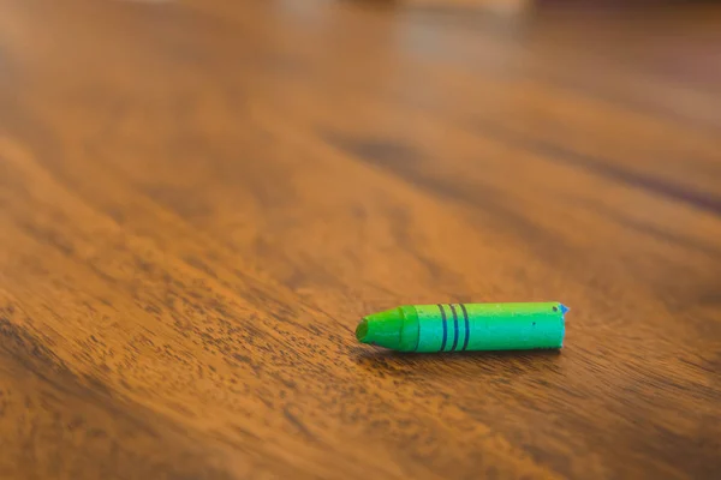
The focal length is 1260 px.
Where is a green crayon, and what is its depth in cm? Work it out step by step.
Location: (466, 328)
Opposite edges: (356, 330), (562, 325)
Size in pixels = √((562 - 356)² + (330 - 325)²) = 206 px
Actual size ≈ 3.5 cm
Distance from the camera = focal length · actual size / size in pixels = 1260 · 3.5 / 206 = 21.4 cm
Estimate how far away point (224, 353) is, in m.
0.210
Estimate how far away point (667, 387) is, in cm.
21.0
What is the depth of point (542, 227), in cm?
27.4
